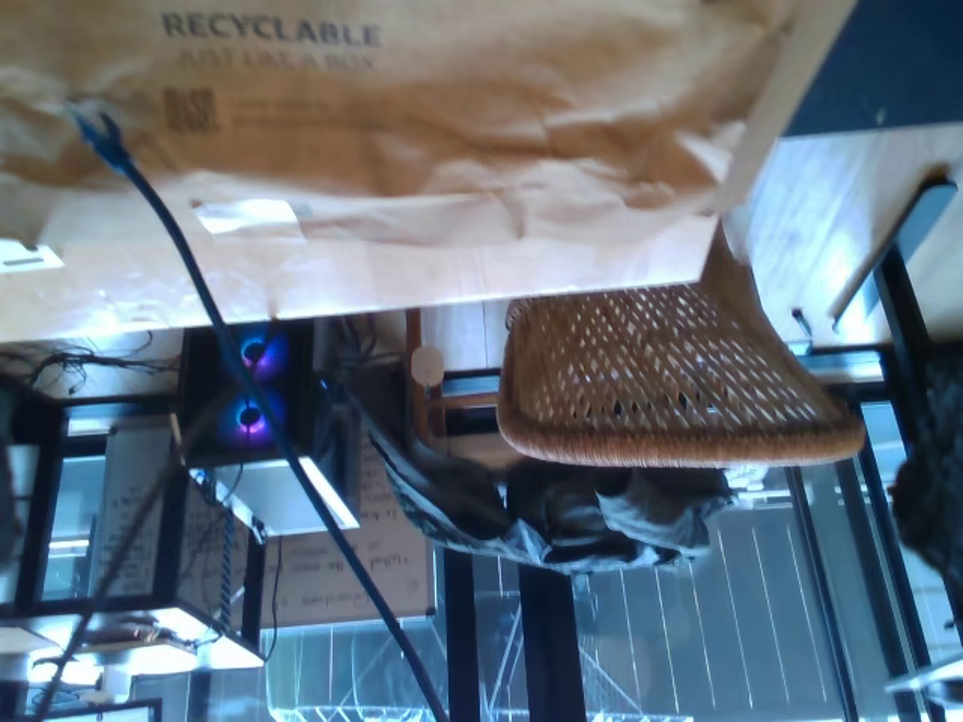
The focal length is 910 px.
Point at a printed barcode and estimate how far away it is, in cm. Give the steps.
Location: (191, 109)
Opposite edges: (166, 111), (216, 109)
Span in pixels = √((216 - 166)² + (111 - 109)²) = 50 px
Actual span ≈ 2.3 cm
Distance = focal length × actual span / span in pixels = 910 × 2.3 / 50 = 41.9 cm
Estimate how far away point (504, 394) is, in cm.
133.3
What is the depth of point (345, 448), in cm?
221.9
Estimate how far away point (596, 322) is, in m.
1.362
